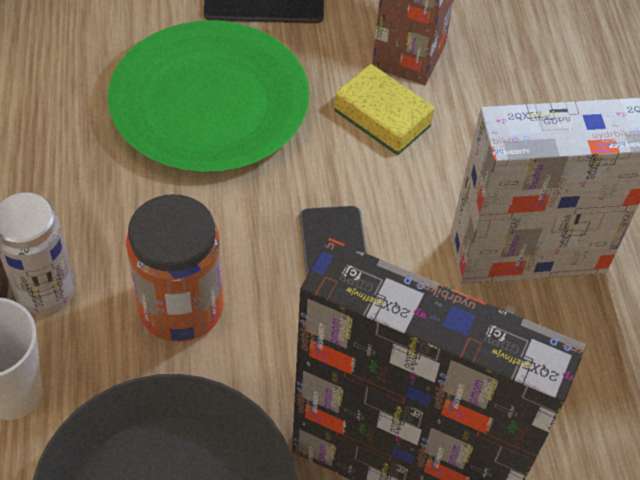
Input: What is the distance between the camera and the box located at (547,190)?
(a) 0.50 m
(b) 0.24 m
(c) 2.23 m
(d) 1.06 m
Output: (d)
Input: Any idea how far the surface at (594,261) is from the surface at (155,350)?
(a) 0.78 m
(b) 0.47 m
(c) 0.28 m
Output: (b)
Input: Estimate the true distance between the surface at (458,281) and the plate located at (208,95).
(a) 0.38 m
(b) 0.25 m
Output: (a)
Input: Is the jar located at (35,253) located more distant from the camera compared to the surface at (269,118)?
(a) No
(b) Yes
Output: (a)
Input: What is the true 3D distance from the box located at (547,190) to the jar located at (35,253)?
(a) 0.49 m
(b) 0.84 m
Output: (a)
